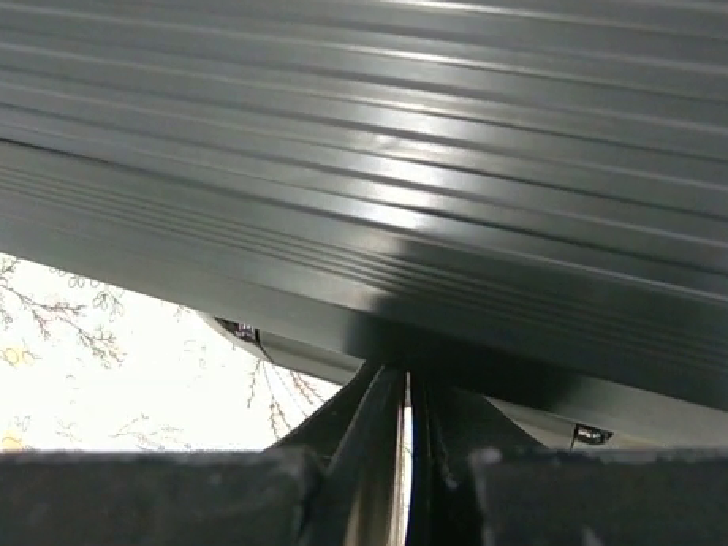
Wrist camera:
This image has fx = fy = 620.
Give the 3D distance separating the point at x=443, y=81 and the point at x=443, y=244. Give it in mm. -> About 24 mm.
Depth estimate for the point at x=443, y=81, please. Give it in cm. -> About 8.4 cm.
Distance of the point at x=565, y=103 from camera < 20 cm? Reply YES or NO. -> YES.
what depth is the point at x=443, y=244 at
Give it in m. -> About 0.094 m.
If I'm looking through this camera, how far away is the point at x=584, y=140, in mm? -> About 81 mm.
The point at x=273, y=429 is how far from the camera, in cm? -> About 21.5 cm.
